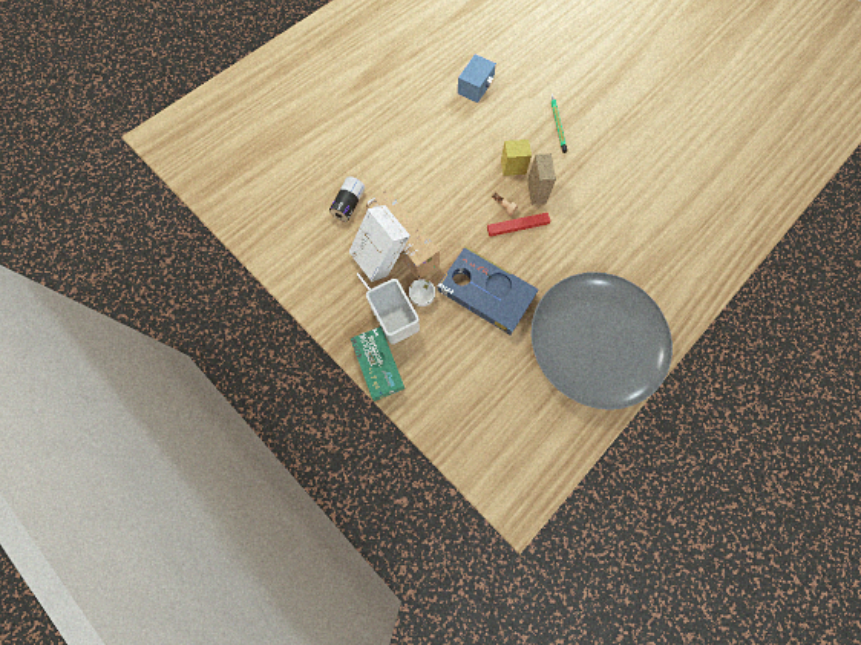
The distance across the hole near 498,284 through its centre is 3.8cm.
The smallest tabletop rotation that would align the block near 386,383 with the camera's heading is 20 degrees.
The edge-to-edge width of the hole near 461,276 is 2.8cm.
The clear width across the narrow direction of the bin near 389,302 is 4.3cm.
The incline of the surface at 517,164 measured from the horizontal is 89 degrees.
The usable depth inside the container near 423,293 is 1.3cm.
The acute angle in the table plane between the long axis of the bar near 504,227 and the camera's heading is 78 degrees.
